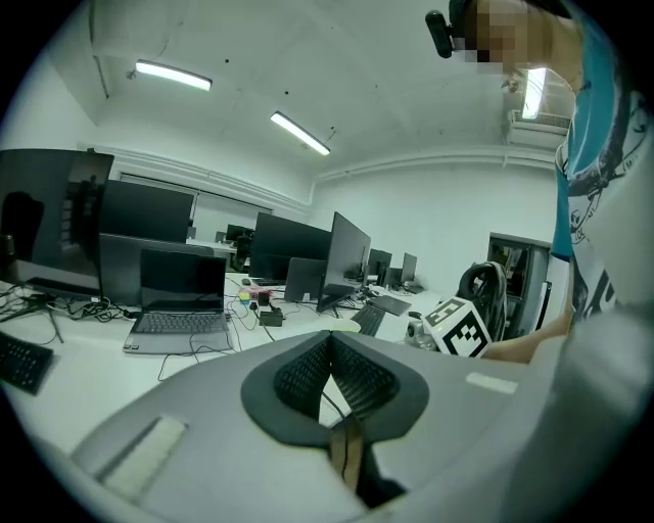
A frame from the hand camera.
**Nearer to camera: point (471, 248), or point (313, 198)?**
point (471, 248)

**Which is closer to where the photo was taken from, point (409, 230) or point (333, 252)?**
point (333, 252)

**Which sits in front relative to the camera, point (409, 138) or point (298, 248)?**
point (298, 248)

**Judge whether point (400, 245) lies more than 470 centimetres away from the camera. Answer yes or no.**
no

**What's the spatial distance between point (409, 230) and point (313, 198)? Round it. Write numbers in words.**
two hundred fifty-four centimetres

